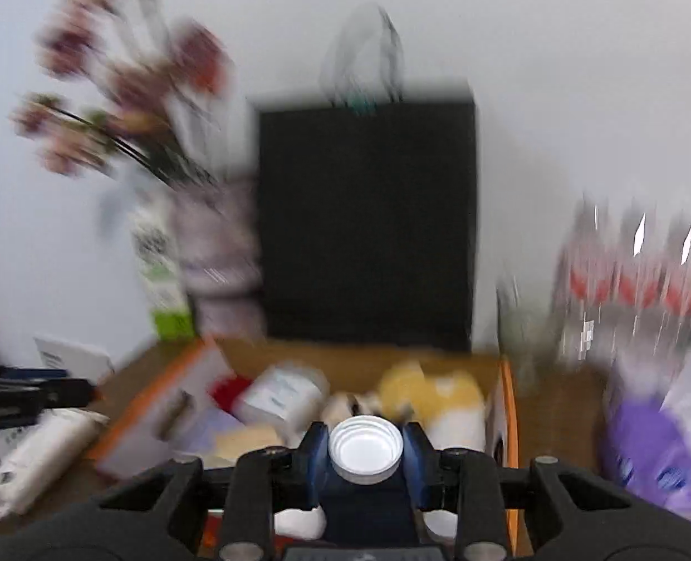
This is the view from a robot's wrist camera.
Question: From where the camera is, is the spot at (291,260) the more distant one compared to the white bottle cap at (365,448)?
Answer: yes

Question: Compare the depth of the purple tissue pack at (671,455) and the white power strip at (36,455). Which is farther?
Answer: My answer is the white power strip.

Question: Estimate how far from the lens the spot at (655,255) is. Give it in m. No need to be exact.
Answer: Somewhere near 0.39 m.

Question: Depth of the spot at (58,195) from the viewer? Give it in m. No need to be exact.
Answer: It's roughly 0.75 m from the lens.

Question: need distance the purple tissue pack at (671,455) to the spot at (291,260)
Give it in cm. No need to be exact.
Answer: Best guess: 43 cm.

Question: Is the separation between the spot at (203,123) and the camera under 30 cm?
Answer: no

